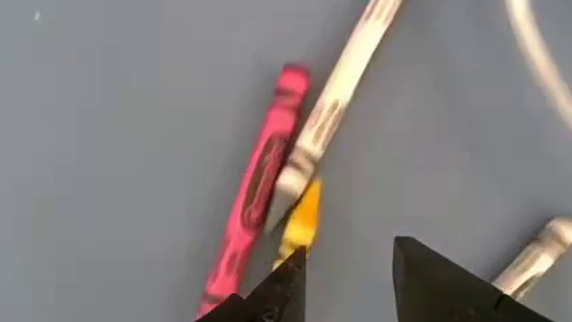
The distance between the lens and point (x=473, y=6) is 14.0 centimeters.
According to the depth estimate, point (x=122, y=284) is 12.7 centimeters from the camera.
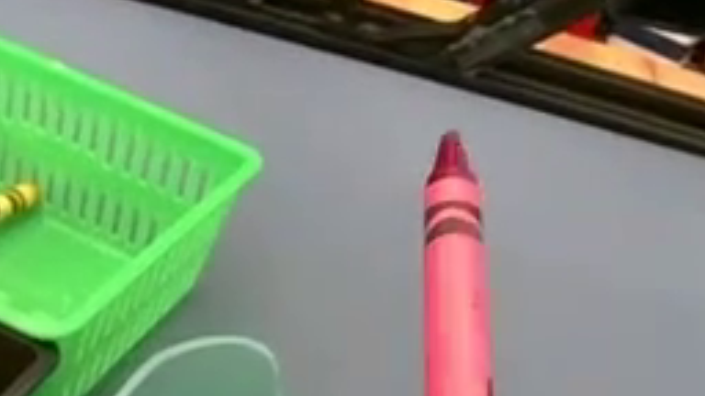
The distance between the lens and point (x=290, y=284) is 33.0 centimeters.
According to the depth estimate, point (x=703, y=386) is 34.4 centimeters from the camera.
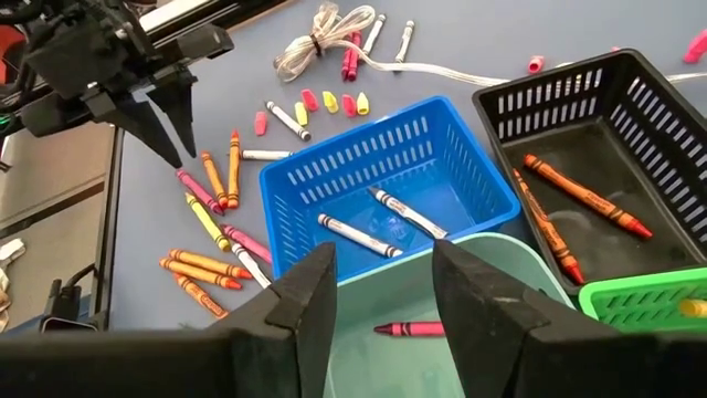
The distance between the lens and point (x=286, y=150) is 36.1 centimeters.
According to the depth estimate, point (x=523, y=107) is 27.1 centimeters from the camera.
